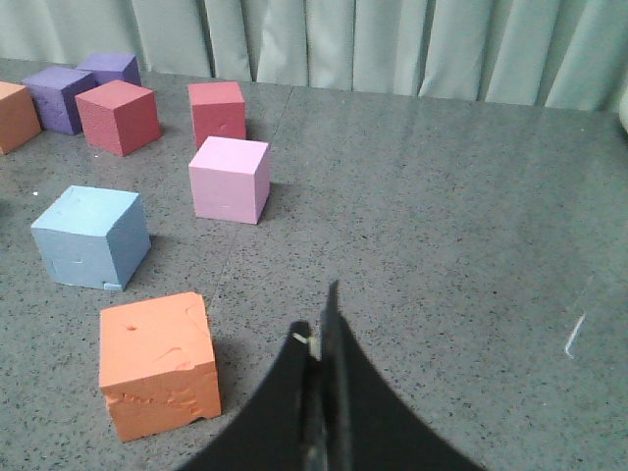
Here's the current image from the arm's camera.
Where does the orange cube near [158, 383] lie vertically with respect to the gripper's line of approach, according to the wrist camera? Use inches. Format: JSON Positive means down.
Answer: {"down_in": 4.4}
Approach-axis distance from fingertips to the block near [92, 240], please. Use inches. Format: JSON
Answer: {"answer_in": 9.6}
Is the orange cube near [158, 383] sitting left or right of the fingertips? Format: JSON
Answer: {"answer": "left"}
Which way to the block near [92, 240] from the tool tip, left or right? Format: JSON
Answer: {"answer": "left"}
